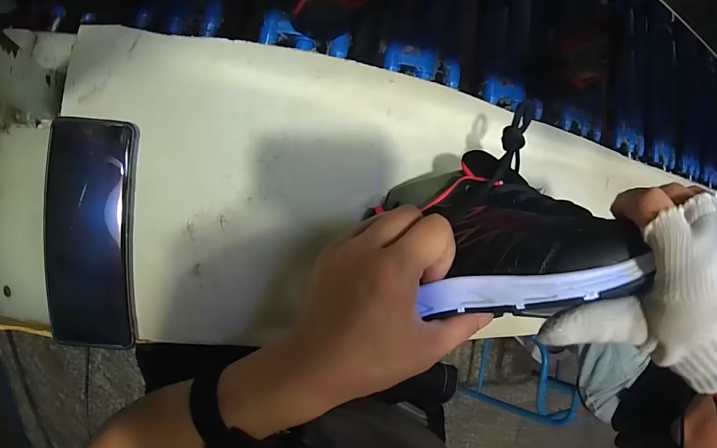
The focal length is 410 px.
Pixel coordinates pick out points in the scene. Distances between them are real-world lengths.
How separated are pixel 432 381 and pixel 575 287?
331 millimetres

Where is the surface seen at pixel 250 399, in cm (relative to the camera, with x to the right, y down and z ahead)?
(-6.8, 10.0, 21.9)

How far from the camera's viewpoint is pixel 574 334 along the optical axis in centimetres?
17.7

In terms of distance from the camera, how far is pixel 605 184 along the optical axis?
47.5 cm

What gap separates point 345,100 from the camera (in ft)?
1.11

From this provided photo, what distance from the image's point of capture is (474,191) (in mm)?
271

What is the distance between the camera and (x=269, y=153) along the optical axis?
1.059 feet

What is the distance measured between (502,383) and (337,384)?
4.937 ft

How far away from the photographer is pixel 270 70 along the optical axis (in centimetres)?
31.4

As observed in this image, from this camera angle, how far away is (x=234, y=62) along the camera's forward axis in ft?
1.00

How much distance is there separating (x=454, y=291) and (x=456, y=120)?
0.672ft

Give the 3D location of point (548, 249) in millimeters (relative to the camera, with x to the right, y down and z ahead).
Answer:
(100, 15, 201)

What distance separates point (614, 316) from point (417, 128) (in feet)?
0.81

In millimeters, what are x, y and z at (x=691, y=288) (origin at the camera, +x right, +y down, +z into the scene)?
(146, 33, 138)

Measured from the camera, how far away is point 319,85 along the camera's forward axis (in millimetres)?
330

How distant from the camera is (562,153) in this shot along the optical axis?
0.43 m
